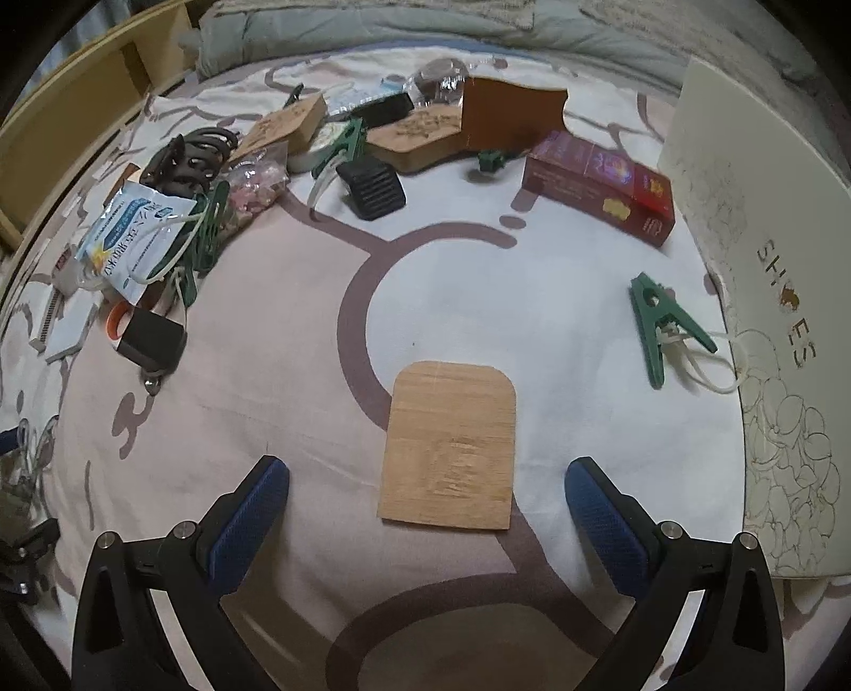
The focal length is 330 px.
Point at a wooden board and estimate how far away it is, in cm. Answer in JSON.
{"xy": [452, 446], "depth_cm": 9.4}
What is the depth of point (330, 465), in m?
0.098
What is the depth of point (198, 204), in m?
0.125
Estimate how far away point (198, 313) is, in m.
0.127
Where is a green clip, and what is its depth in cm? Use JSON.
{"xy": [660, 324], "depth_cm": 10.9}
